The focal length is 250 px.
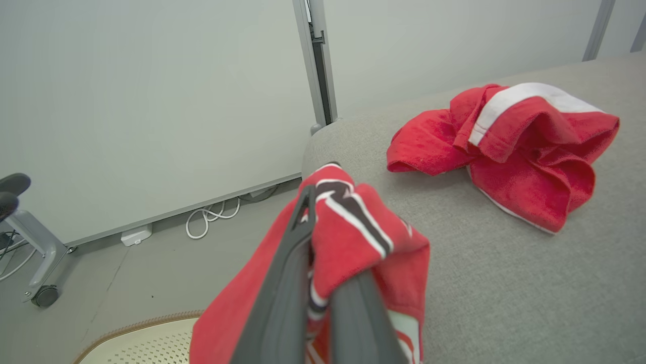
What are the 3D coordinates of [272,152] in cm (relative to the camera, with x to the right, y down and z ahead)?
(-16.2, -9.2, 82.6)

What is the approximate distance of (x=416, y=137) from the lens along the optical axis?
0.27 metres

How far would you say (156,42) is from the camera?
0.59 m

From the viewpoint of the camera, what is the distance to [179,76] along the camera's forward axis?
2.097ft

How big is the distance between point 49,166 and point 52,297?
1.302ft

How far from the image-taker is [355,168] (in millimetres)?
365

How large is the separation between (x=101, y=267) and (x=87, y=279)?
51mm

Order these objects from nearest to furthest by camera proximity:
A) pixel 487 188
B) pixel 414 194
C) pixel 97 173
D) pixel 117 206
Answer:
pixel 487 188
pixel 414 194
pixel 97 173
pixel 117 206

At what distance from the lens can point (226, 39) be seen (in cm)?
62.3

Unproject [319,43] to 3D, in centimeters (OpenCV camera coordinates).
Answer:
(-0.2, -38.6, 68.6)

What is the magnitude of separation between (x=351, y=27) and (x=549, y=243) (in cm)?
68.4

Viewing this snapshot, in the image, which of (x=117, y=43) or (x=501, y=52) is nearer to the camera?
(x=117, y=43)

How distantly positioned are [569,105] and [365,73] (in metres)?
0.61

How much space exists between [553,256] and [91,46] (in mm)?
906

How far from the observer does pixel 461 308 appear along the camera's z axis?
0.19m

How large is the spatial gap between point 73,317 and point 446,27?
4.540 ft

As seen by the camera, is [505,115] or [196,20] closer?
[505,115]

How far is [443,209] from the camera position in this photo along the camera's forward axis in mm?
261

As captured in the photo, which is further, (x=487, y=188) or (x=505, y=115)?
(x=487, y=188)

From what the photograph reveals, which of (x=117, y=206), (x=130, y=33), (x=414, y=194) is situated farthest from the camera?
(x=117, y=206)

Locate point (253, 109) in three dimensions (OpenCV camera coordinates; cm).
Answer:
(-20.1, -21.2, 73.5)

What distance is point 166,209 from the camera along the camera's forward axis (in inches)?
32.89

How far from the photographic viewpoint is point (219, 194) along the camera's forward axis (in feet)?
2.82
